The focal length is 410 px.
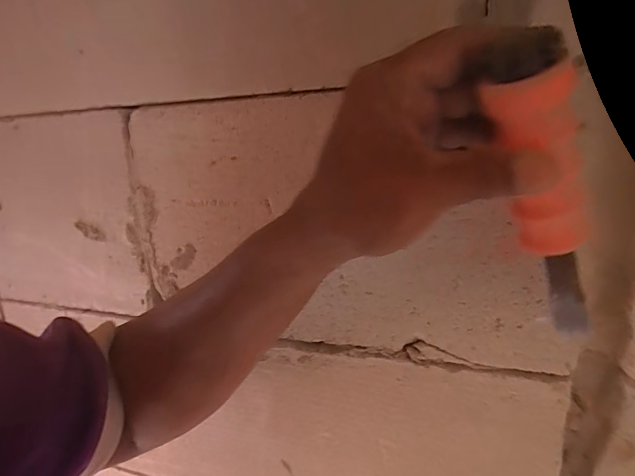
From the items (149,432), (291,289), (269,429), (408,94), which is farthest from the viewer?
(269,429)

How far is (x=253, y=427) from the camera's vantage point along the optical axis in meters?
0.394

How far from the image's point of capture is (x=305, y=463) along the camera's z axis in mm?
385

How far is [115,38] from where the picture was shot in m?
0.428

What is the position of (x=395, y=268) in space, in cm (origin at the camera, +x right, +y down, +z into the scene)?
(5.8, 2.3, 30.4)

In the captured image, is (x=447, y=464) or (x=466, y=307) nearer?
(x=466, y=307)

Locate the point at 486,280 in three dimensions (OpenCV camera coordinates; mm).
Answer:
(116, 29, 282)

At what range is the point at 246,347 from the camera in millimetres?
268

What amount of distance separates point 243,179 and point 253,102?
0.195ft

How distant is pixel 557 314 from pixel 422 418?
6.00 inches

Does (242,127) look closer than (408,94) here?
No

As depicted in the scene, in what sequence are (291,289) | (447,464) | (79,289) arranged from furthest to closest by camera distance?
1. (79,289)
2. (447,464)
3. (291,289)

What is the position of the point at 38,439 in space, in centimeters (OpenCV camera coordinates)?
(-15.9, 11.5, 23.3)

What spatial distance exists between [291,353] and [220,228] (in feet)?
0.410

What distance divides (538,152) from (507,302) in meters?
0.147

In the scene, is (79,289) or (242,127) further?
(79,289)

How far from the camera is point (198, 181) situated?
0.341m

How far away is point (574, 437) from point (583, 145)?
0.221 metres

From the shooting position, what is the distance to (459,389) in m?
0.314

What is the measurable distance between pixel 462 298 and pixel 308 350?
0.452 ft

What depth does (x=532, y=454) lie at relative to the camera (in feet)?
0.997

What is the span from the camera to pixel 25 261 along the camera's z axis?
44.6cm

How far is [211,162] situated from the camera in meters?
0.335
